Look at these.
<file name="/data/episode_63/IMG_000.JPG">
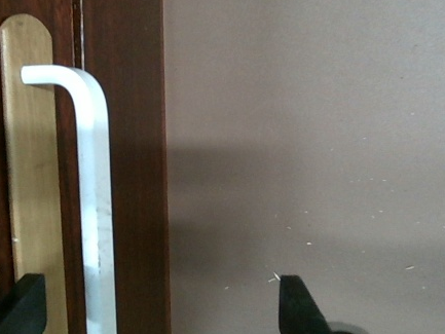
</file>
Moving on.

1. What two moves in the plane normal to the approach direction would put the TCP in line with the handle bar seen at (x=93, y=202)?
I'd say 3cm to the left and 4cm up.
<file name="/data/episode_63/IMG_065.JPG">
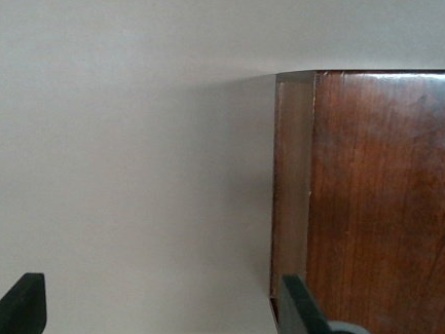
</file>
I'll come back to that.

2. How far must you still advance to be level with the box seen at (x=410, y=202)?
Roughly 21cm.
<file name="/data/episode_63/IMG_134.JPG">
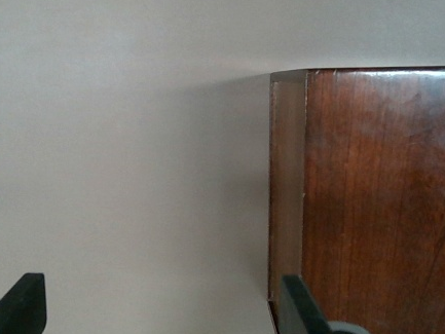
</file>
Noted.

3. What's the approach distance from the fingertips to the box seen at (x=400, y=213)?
Roughly 20cm.
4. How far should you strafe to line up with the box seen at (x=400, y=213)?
20cm to the right.
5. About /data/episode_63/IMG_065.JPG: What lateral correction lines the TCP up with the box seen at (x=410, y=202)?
Best guess: 22cm to the right.
